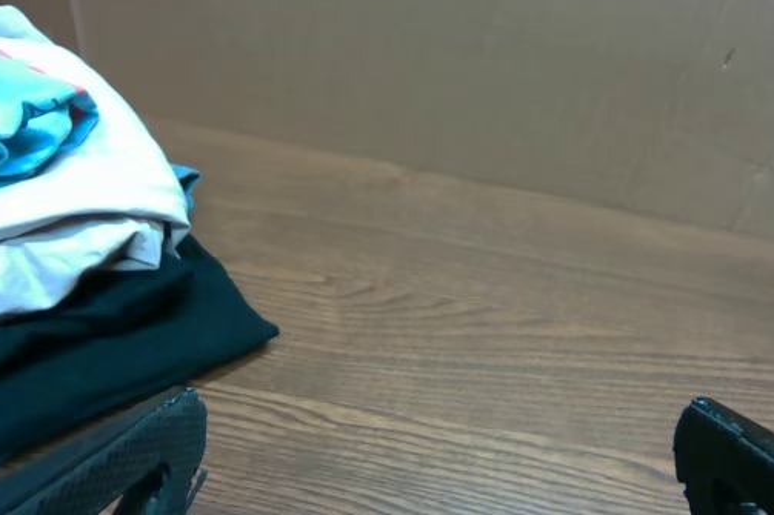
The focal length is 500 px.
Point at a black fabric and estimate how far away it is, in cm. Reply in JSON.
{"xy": [68, 377], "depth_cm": 24.3}
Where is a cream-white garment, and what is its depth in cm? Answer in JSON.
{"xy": [96, 214], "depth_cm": 24.9}
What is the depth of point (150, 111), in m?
0.605
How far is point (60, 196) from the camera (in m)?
0.245
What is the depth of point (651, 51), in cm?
54.4
